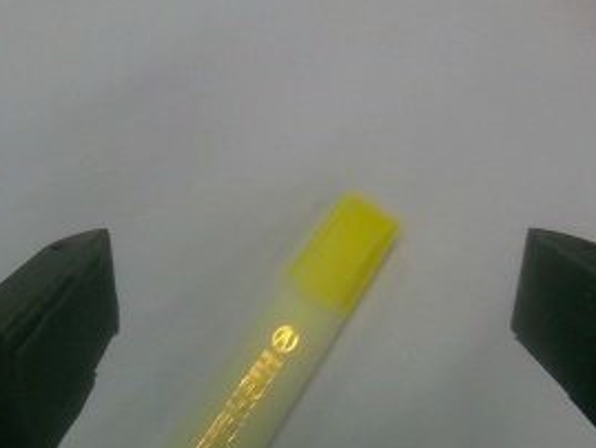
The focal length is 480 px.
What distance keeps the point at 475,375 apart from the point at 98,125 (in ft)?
0.54

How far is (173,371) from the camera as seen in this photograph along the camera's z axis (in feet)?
0.49

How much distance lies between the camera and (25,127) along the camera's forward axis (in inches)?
7.05

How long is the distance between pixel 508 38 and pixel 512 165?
0.07 meters

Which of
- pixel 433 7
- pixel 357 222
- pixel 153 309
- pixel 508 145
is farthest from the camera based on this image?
pixel 433 7

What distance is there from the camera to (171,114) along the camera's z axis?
0.19 m

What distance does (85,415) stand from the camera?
0.14 metres

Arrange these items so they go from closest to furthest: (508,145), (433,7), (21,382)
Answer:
(21,382) < (508,145) < (433,7)

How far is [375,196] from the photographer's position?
0.18 metres

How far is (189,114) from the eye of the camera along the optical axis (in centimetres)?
19.0

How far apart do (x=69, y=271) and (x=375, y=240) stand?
120 mm

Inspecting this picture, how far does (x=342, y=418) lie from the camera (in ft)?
0.49

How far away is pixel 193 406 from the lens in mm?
145

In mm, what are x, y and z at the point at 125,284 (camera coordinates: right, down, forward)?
(-59, 21, 159)

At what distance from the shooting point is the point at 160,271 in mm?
162

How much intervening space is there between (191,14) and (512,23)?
15.0cm

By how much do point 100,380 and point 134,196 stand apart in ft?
0.21

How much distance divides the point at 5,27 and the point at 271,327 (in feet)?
0.56

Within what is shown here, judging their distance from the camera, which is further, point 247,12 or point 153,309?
point 247,12

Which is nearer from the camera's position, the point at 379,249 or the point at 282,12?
the point at 379,249

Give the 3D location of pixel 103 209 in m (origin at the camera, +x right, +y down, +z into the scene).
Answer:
(-0.071, -0.005, 0.169)

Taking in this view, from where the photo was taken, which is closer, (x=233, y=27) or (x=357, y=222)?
(x=357, y=222)

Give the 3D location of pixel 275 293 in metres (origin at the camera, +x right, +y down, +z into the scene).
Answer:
(-0.008, 0.024, 0.163)
